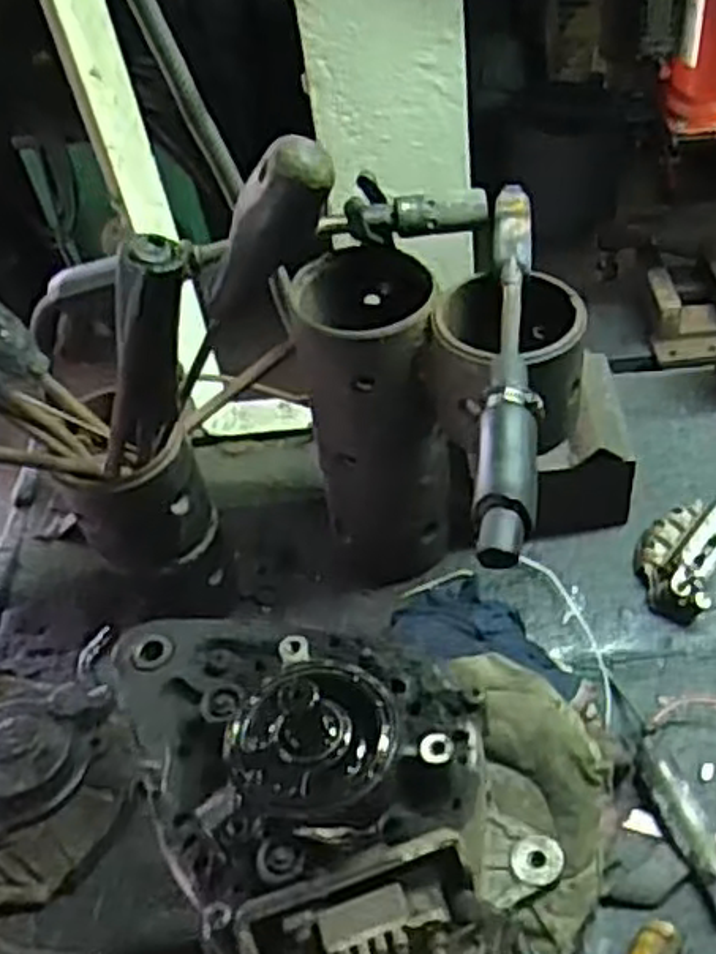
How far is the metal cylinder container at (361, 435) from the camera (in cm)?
65.1
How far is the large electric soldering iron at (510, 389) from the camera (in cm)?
51.6
